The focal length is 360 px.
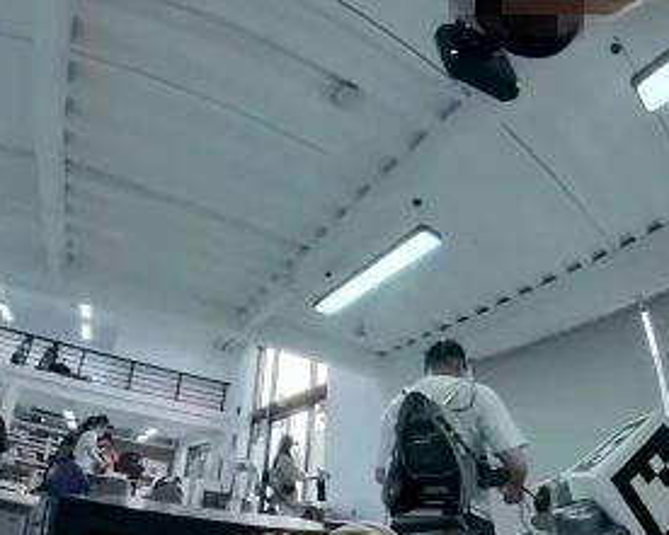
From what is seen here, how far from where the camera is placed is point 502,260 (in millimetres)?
2962

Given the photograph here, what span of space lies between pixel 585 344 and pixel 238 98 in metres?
3.323

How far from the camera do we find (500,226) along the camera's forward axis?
2.645m

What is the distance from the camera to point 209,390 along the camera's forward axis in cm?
505.8

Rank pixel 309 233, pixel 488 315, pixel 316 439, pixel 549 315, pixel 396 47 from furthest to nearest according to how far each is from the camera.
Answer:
pixel 316 439, pixel 488 315, pixel 549 315, pixel 309 233, pixel 396 47

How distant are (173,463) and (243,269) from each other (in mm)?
3971

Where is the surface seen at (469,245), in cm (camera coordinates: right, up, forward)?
(103.0, 18.4, 283.5)

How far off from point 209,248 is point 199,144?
40.29 inches

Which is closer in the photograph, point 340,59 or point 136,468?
point 340,59

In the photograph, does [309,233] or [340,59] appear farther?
[309,233]

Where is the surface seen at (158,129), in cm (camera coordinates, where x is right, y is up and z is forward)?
(-98.3, 84.5, 196.1)

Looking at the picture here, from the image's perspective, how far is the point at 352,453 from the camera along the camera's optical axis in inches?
166.87

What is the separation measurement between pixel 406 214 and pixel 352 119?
81.8 cm

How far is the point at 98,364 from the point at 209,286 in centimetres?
290.4

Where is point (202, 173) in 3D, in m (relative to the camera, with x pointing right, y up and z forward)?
(-0.824, 0.632, 2.256)

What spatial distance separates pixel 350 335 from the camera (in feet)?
13.681

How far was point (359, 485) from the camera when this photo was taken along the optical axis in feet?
13.032

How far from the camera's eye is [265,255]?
9.760 feet

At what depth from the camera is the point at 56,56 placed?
1407 millimetres

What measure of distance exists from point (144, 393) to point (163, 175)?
12.270 ft

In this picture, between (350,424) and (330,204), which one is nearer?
(330,204)

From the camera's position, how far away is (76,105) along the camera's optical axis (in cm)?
174.1

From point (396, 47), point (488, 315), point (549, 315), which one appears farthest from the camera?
point (488, 315)
